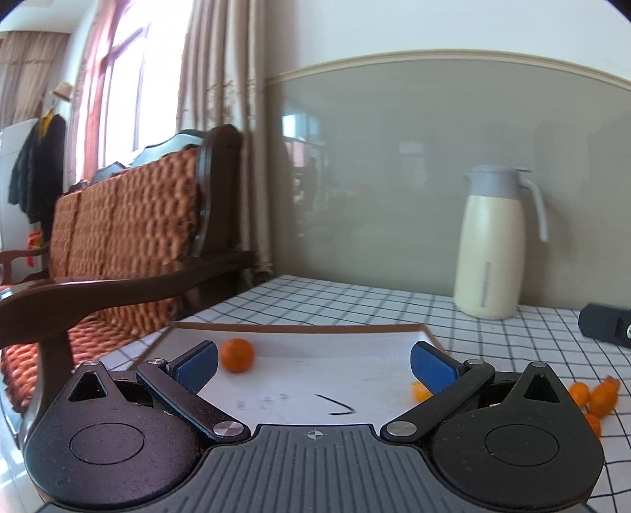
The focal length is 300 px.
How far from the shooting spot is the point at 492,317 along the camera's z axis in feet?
1.483

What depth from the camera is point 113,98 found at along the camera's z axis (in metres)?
1.295

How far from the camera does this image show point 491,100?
1.561 ft

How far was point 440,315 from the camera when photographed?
1.629 ft

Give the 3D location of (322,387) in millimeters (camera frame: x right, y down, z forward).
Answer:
(8, 125, 308)

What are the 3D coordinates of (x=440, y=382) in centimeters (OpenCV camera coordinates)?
(5.0, 4.4, 10.5)

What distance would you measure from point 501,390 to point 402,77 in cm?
69.7

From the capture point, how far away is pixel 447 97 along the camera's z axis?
52.1 cm

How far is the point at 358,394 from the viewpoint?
11.56 inches

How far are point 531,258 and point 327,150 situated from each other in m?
0.541

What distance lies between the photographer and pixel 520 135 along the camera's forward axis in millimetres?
465

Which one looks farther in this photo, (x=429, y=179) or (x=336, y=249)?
(x=336, y=249)

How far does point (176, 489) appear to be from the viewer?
0.039 m

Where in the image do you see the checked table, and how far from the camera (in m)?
[355,304], 0.563 m

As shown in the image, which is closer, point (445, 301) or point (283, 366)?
point (283, 366)

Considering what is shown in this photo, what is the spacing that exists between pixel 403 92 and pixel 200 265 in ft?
1.956

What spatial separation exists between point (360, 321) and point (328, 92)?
1.835ft
